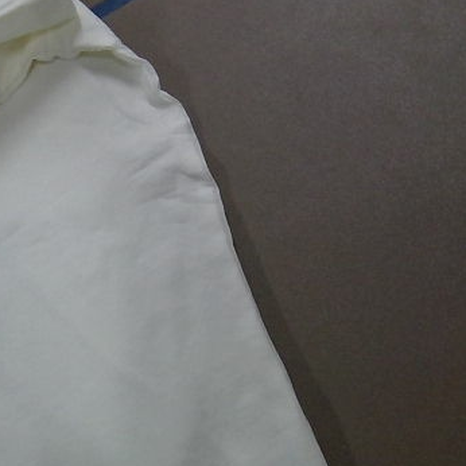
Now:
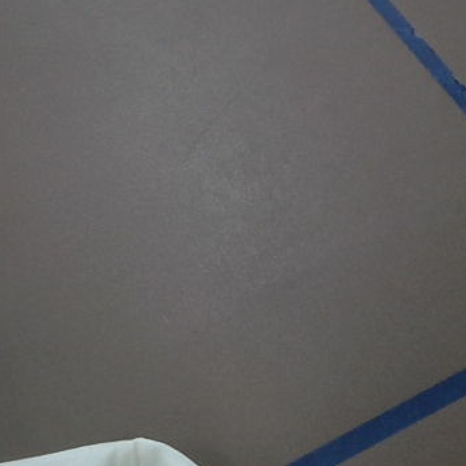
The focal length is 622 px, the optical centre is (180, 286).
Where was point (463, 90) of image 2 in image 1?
out of view
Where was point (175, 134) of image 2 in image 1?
out of view
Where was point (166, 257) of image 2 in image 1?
out of view
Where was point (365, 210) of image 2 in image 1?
out of view
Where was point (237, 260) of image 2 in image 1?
out of view
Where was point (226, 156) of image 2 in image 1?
out of view
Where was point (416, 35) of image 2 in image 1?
out of view
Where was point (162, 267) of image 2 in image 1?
out of view
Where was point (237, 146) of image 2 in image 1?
out of view
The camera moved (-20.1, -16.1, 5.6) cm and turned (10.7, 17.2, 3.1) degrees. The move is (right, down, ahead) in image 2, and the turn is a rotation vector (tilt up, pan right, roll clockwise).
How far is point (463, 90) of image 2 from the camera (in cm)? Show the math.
Match in image 1: out of view, so can't triangulate
Depth by eye ≈ 33.0 cm
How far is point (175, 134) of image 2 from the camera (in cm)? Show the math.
Match in image 1: out of view, so can't triangulate
Depth by eye ≈ 34.2 cm
